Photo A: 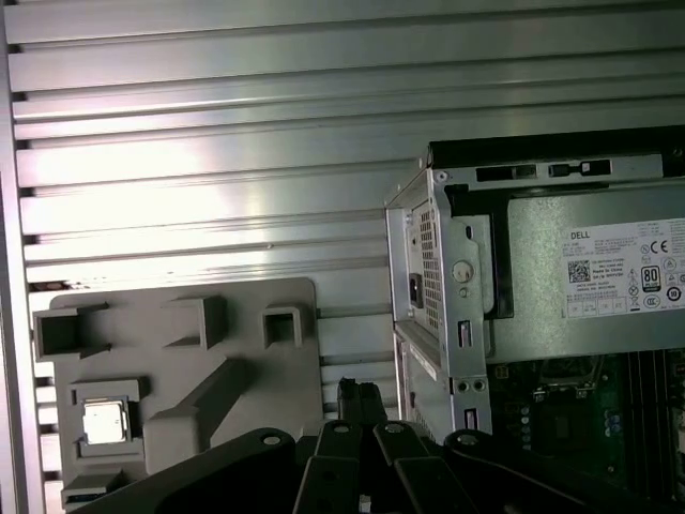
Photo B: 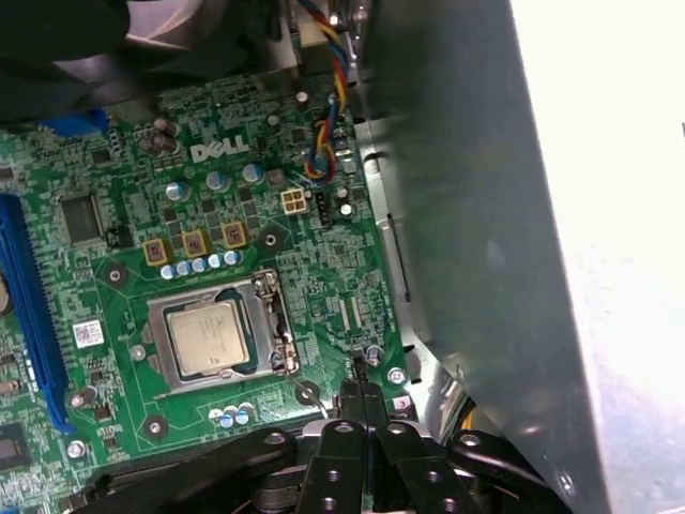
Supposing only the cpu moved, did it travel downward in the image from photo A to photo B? no
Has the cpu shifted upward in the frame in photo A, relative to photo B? no
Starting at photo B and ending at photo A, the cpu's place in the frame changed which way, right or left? left
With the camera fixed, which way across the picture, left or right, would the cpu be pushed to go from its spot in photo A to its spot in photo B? right
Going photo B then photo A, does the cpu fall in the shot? yes
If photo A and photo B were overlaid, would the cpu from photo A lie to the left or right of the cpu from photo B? left
